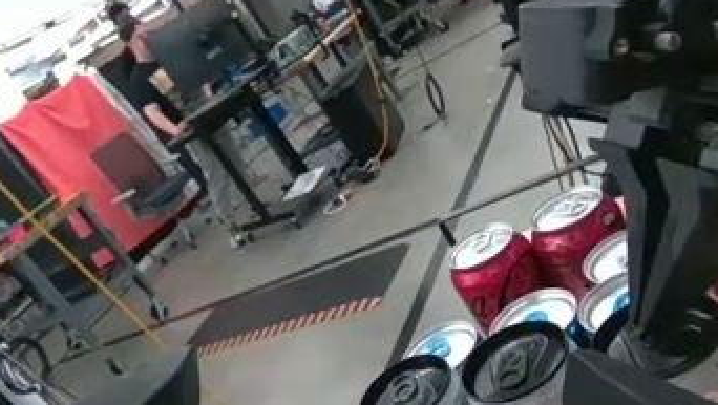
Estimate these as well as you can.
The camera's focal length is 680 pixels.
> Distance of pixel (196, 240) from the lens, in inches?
I'd say 213.9in.
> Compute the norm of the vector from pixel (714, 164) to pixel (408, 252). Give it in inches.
I'd say 115.6in.
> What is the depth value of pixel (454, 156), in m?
I'd say 3.893m.
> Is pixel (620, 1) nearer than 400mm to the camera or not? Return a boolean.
True
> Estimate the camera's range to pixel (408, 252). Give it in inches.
124.8in, roughly.
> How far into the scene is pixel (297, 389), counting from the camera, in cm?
Maybe 264.8cm.
